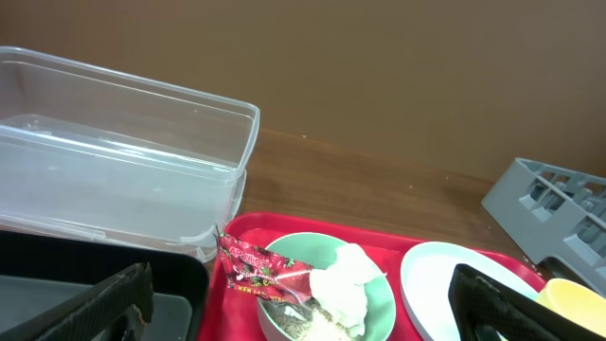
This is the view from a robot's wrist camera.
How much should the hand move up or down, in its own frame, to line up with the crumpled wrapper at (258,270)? It's 10.4 cm down in the gripper's frame.
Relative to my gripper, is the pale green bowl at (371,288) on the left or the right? Should be right.
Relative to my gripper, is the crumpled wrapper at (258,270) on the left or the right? Should be left.
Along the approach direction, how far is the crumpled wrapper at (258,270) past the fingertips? The crumpled wrapper at (258,270): 11.2 cm.
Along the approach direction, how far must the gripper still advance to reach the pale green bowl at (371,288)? Around 13.3 cm to go.
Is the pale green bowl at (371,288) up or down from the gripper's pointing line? It's down in the gripper's frame.
